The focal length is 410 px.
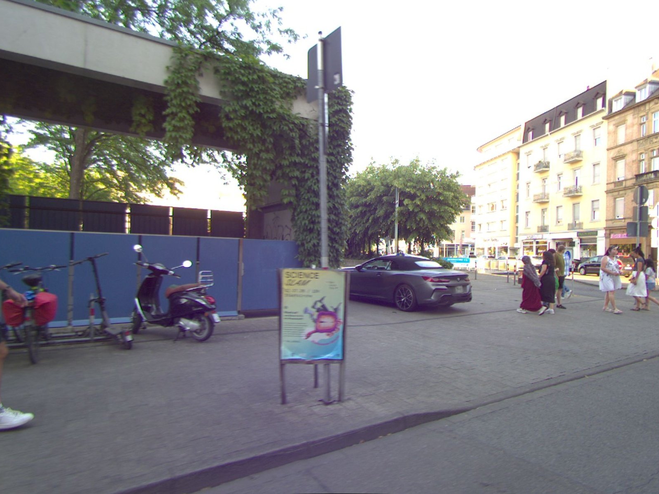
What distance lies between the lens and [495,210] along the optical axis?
64.8 m

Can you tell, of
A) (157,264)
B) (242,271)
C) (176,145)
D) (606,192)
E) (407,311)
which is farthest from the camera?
(606,192)

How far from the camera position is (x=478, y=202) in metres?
70.4

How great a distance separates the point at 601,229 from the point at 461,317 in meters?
42.9

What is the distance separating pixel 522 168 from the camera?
57.6m

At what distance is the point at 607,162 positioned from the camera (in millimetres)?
42465

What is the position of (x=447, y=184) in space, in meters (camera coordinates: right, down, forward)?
(6.85, -3.49, 23.42)

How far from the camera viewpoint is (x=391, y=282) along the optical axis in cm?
1062

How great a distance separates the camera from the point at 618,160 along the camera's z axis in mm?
41330

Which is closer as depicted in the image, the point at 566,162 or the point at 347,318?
the point at 347,318

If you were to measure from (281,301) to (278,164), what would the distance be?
521 cm

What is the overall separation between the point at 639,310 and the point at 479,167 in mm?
64004

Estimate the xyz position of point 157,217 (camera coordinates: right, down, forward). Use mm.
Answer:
(-4608, -771, 11011)

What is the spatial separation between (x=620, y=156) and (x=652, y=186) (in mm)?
5930

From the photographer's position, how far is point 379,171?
26.2 metres

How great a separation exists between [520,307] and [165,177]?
1996 cm

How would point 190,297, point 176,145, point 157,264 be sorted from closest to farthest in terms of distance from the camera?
point 190,297 → point 157,264 → point 176,145

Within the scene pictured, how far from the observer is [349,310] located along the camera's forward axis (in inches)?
392

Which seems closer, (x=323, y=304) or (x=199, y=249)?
(x=323, y=304)

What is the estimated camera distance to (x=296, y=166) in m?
8.73

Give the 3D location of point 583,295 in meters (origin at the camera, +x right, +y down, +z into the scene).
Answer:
(8.97, 1.64, 14.00)

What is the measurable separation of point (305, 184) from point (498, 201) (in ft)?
203

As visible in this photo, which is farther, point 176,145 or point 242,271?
point 242,271
